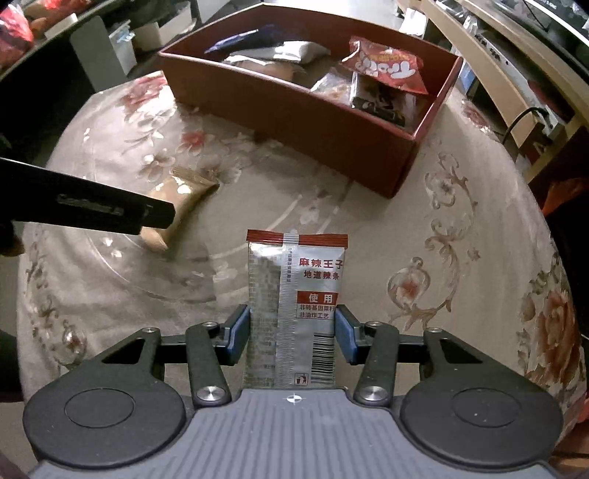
Depth order question: does point (157, 143) come after the red box at (294, 106) going away from the camera? yes
Estimate the camera's range to the round table at (460, 206). No need to be exact. 0.20 m
For the log: distance between the red box at (294, 106) and the round table at (460, 206)? No need to be exact. 0.16 m
From where this photo was taken, how far away is point (384, 414)? No need to be exact. 0.05 m
Where along the depth axis is point (272, 169), counting from the camera? No need to be exact. 0.22 m
If I drew a straight line from point (81, 165) to point (157, 143), how long would it be? No need to be exact. 0.11 m
How much is the distance from point (271, 176) to point (295, 317)? No need to be exact. 0.13 m
